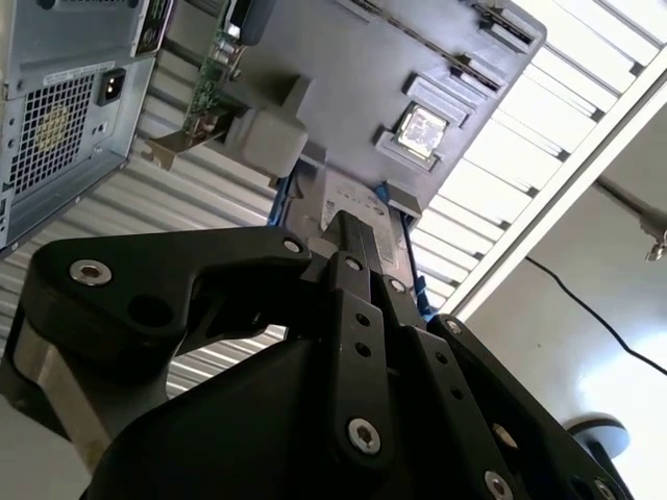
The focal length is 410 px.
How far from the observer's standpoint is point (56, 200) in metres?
0.27

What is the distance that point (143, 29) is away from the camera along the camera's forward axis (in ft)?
0.89

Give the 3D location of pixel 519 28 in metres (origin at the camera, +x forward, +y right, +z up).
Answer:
(0.282, 0.129, 0.152)

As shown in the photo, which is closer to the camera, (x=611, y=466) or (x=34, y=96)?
(x=34, y=96)

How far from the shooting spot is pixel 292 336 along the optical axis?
11.0cm

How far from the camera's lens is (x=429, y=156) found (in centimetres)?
34.6

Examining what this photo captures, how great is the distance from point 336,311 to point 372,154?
0.928 feet

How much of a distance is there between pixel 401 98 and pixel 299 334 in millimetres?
271

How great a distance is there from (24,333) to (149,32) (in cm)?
27.9

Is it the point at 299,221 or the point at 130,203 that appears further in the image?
the point at 130,203

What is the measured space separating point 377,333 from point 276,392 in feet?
0.09

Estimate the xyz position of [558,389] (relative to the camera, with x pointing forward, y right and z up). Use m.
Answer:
(1.702, 0.940, -0.583)

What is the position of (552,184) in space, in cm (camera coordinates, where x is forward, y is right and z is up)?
(37.4, 20.1, 5.9)

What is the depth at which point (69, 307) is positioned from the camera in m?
0.06

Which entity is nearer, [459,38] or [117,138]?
[459,38]

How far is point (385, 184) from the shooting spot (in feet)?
1.19

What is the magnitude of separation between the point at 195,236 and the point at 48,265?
31mm

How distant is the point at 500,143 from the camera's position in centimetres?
35.4

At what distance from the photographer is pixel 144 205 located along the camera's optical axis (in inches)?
15.40

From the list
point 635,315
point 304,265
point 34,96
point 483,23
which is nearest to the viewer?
point 304,265

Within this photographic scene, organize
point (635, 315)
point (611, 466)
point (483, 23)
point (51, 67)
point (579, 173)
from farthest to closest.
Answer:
point (611, 466) > point (635, 315) > point (579, 173) > point (483, 23) > point (51, 67)

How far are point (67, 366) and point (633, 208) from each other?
0.66 m

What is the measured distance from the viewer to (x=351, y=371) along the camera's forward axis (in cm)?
7.4
